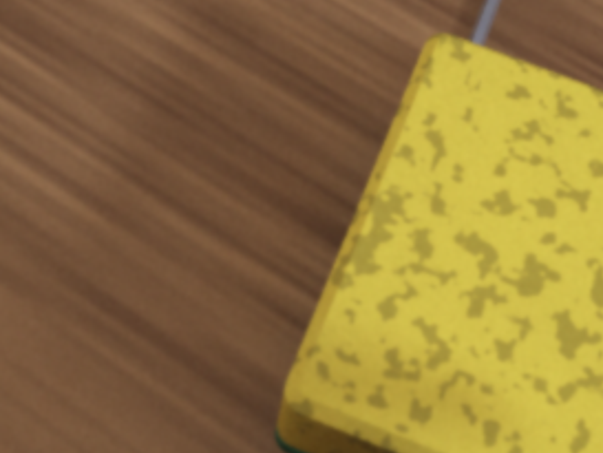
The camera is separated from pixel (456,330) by 15.6 centimeters.
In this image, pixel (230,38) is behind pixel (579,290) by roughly 5.2 centimeters.
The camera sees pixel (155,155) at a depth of 20.0 centimeters.
